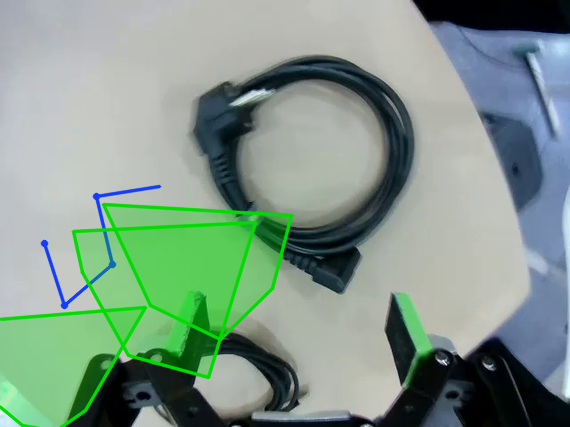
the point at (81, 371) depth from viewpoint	25.9cm
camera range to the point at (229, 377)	27.8cm
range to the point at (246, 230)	22.1cm
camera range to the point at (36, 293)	23.2cm
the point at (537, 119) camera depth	118.0cm
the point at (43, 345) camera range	24.7cm
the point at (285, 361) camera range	27.9cm
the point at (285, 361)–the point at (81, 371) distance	21.4cm
